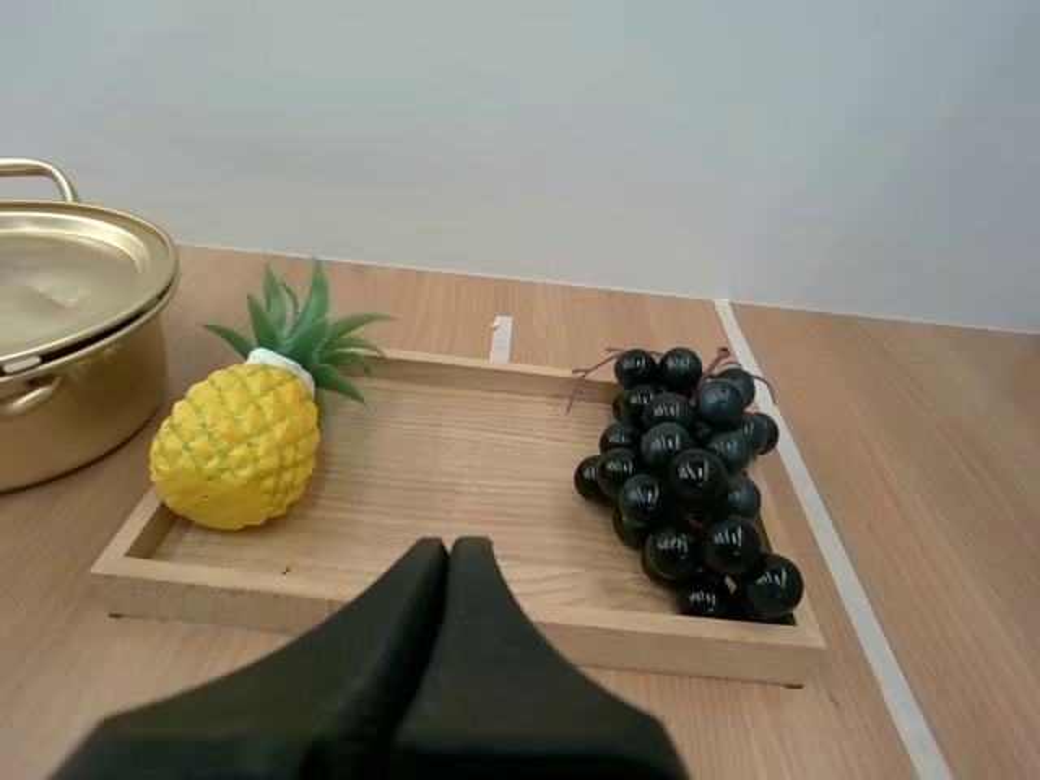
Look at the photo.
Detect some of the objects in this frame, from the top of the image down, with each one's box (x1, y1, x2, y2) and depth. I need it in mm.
gold metal pot: [0, 159, 179, 491], 280 mm
yellow toy pineapple: [150, 260, 390, 530], 224 mm
black grape bunch: [572, 346, 804, 624], 236 mm
wooden tray: [91, 351, 824, 686], 310 mm

